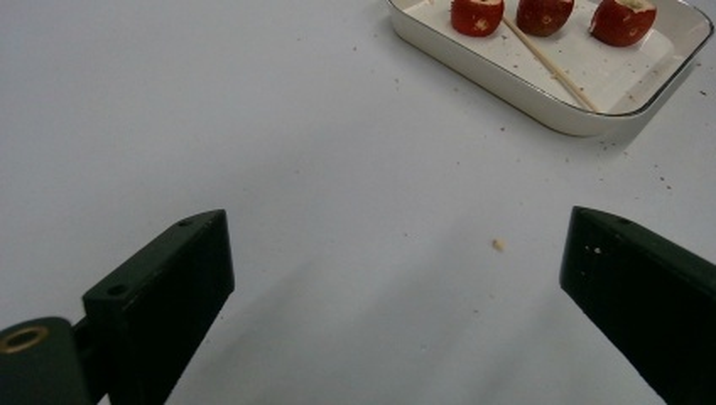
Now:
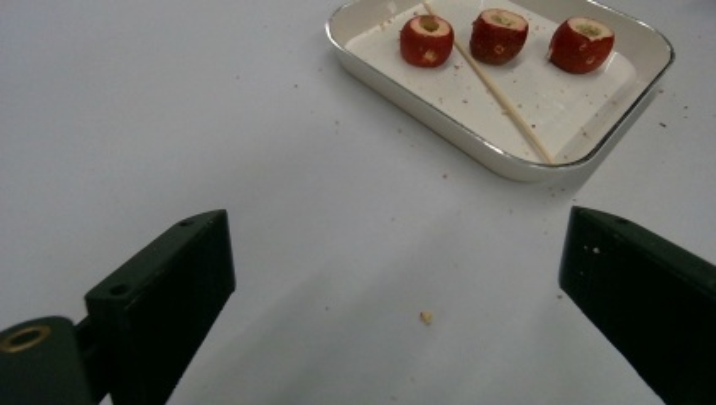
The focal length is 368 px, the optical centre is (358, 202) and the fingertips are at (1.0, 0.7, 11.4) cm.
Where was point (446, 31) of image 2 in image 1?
[497, 1]
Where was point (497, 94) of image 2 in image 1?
[545, 61]
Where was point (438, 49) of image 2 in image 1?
[489, 18]
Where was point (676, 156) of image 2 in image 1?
out of view
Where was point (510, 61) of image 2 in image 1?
[555, 33]
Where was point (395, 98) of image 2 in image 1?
[453, 59]
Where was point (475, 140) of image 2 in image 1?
[533, 91]
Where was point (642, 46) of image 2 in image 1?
[679, 24]
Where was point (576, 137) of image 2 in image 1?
[623, 99]
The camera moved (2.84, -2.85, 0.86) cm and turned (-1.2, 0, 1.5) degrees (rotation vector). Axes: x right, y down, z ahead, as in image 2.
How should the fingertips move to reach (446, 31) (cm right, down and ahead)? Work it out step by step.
Match in image 1: (497, 1)
Lens distortion: small
Without the rotation = (497, 1) rotated by (1.2, 0, -1.5) degrees = (493, -13)
Parallax in x = 493 − 446 = 47 px
Pixels from centre = 493 − 358 = 135 px
Depth = (focal length × move right − pixels from centre × move ahead) / parallax = (368 × 2.84 − 135 × 0.86) / 47 = (1045.12 − 116.1) / 47 = 929.02 / 47 = 19.8 cm
Right of the camera ≈ 4.8 cm
Down from the camera ≈ -9.4 cm
From the fingertips = (right, down, depth) − fingertips = (4.8, -9.4, 19.8) − (1.0, 0.7, 11.4) = (3.8, -10.1, 8.4) cm
Between the fingers? no
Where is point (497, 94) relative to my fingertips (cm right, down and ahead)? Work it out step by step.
Match in image 1: (545, 61)
Lens distortion: small
Without the rotation = (545, 61) rotated by (1.2, 0, -1.5) degrees = (543, 47)
Parallax in y = 47 − 94 = -47 px
Pixels from centre = 47 − 202 = -155 px
Depth = (focal length × move down − pixels from centre × move ahead) / parallax = (368 × (-2.85) − (-155) × 0.86) / (-47) = (-1048.8 − (-133.3)) / (-47) = -915.5 / (-47) = 19.5 cm
Right of the camera = (x − centre x) × depth / focal length = (497 − 358) × 19.5 / 368 = 7.4 cm
Down from the camera = (y − centre y) × depth / focal length = (94 − 202) × 19.5 / 368 = -5.7 cm
From the fingertips = (right, down, depth) − fingertips = (7.4, -5.7, 19.5) − (1.0, 0.7, 11.4) = (6.4, -6.4, 8.1) cm
Between the fingers? no
